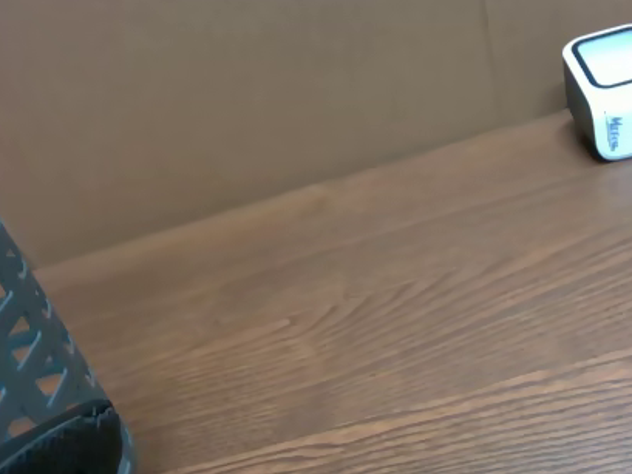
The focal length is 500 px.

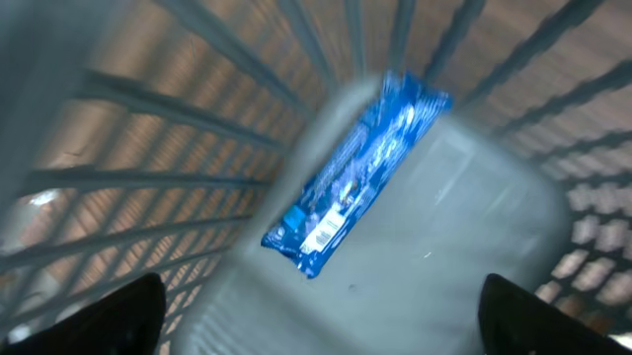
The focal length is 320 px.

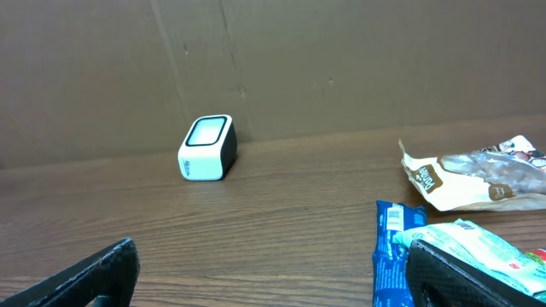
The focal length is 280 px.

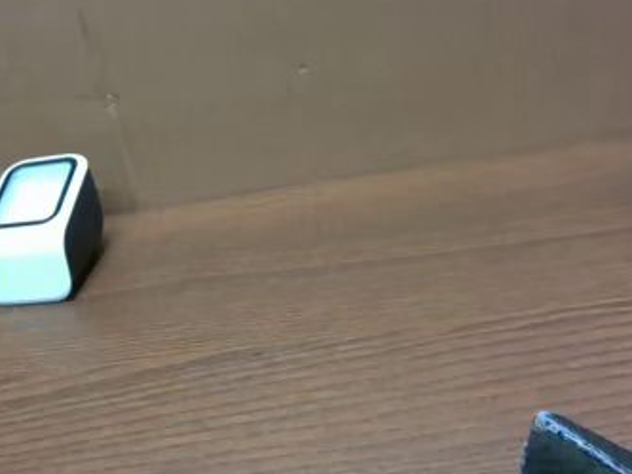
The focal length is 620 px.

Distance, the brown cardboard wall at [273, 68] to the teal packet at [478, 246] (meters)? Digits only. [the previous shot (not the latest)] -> 0.465
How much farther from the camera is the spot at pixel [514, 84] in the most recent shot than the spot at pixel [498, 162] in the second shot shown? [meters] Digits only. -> 0.323
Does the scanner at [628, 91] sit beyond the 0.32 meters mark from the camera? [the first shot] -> yes
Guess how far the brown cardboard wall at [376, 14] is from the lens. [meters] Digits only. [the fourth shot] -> 0.564
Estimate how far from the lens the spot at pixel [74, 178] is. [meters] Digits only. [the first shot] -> 0.666
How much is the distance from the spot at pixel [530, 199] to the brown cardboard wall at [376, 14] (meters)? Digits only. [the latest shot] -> 0.210
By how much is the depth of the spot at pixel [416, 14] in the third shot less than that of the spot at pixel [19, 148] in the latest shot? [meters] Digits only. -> 0.099
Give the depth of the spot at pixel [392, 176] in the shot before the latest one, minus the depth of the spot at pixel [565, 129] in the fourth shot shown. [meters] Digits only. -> -0.195
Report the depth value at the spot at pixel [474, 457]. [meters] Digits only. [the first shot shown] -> 0.252
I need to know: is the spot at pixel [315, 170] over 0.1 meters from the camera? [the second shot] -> yes
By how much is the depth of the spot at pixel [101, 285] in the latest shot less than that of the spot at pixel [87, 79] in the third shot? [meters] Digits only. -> 0.156
